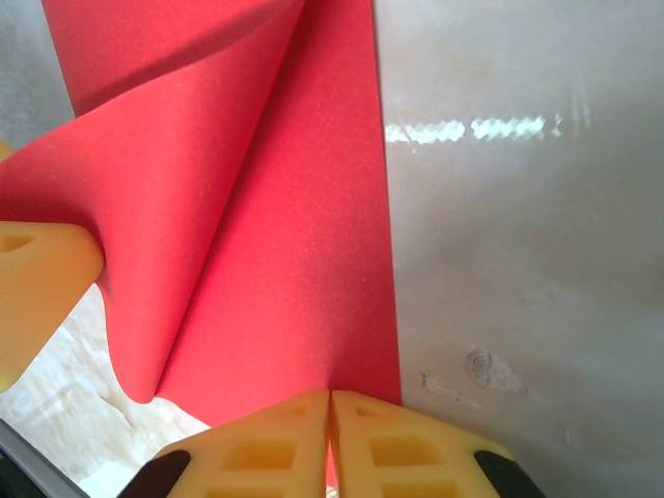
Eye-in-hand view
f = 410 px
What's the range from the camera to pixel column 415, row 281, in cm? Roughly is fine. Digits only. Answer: 7
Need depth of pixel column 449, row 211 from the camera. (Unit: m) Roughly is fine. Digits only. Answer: 0.06
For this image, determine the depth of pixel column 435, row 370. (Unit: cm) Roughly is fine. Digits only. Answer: 7
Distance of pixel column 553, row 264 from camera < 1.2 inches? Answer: Nope.
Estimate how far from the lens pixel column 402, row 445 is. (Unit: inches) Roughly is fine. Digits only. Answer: 3
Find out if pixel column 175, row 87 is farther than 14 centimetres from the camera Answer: Nope.
